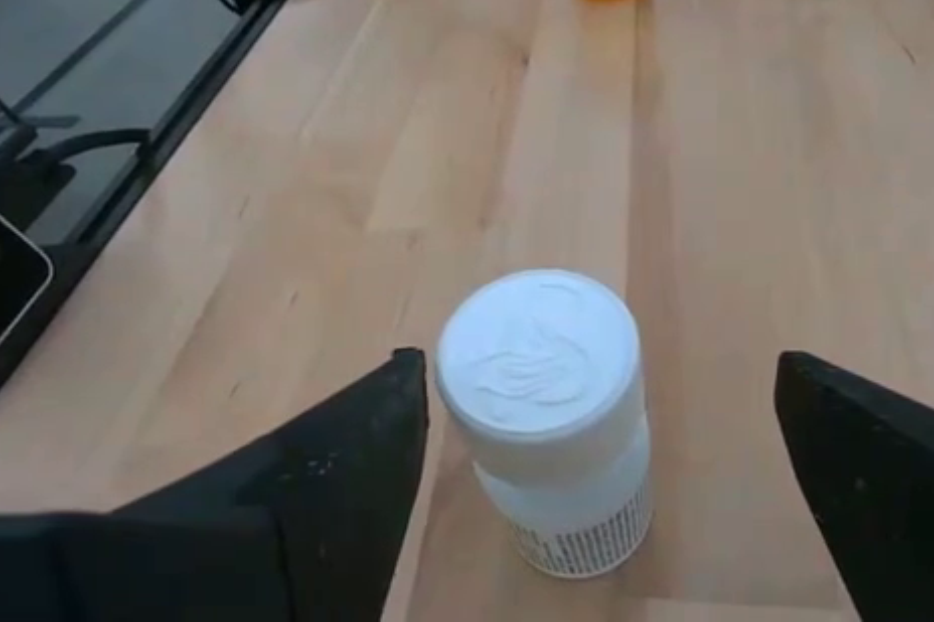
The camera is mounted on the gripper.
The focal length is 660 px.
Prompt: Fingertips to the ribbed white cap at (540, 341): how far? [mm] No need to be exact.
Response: The gap is 15 mm.

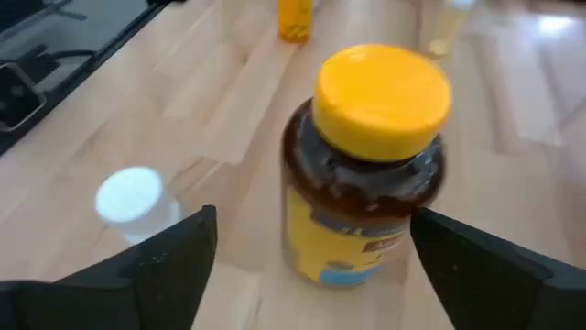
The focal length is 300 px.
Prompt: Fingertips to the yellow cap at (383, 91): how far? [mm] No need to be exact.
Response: The gap is 49 mm.

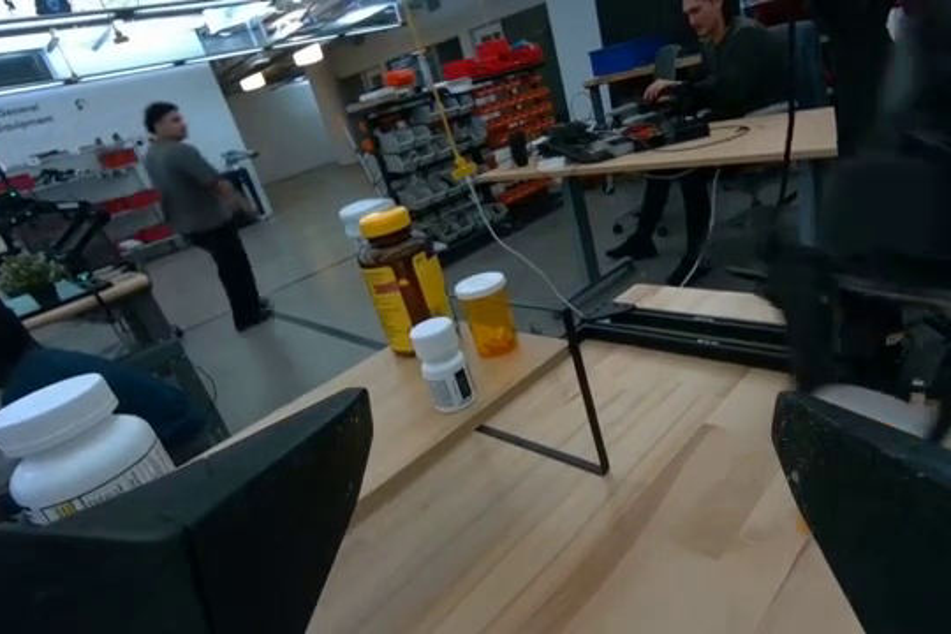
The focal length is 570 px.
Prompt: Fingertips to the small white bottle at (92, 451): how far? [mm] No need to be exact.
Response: The gap is 300 mm.

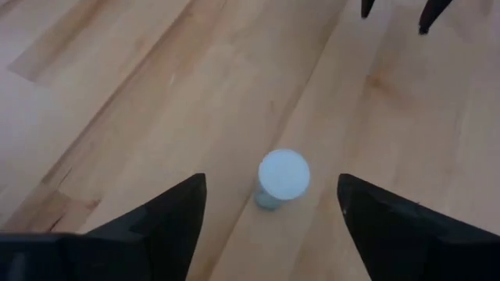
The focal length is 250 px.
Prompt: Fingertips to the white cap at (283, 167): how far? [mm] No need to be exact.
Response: The gap is 33 mm.

